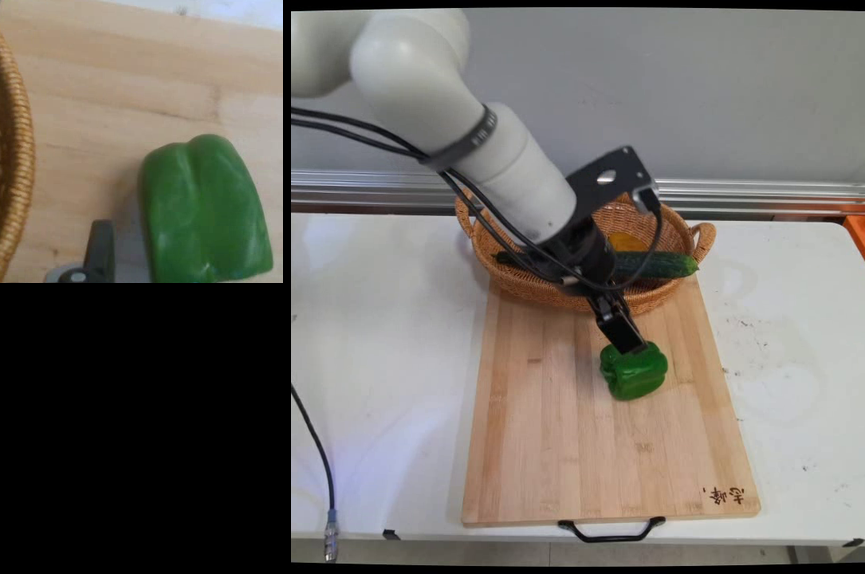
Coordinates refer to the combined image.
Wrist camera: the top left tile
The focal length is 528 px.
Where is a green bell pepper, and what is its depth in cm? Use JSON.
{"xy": [204, 214], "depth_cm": 25.7}
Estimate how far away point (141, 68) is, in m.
0.337
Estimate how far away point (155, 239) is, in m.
0.254
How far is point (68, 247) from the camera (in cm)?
31.1
